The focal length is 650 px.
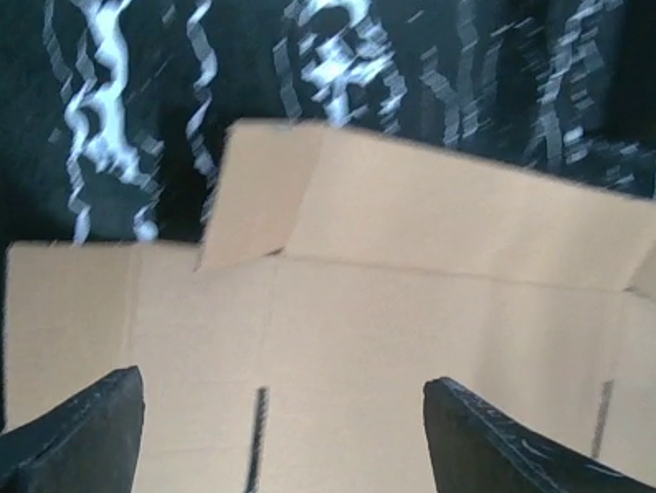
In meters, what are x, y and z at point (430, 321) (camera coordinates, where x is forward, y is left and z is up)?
(0.336, -0.053, -0.040)

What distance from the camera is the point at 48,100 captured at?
23.0 centimetres

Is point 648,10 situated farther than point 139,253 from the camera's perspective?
Yes

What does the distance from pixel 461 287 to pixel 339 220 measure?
0.284ft

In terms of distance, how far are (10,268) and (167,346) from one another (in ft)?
0.223

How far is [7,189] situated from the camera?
224 mm

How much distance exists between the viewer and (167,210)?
0.841 feet

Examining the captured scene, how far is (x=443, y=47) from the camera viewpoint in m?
0.323

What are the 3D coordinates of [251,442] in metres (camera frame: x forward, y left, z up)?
(0.285, 0.035, -0.089)

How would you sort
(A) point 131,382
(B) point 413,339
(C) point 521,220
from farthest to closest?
(C) point 521,220, (B) point 413,339, (A) point 131,382

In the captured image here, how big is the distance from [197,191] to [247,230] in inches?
1.04

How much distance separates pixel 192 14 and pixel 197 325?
123 millimetres

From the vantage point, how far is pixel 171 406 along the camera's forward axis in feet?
0.863

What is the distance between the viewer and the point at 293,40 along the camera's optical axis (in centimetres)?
28.0

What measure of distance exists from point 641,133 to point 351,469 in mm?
228

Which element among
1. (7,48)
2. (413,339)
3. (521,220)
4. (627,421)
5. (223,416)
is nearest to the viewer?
(7,48)

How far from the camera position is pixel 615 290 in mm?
418

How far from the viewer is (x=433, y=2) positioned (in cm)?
31.7

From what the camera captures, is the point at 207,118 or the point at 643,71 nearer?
the point at 207,118

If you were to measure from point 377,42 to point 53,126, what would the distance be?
149mm

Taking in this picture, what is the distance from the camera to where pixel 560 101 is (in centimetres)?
37.2

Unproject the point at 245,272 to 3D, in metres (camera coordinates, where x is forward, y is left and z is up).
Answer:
(0.277, 0.036, -0.011)

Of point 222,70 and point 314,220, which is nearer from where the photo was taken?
point 222,70
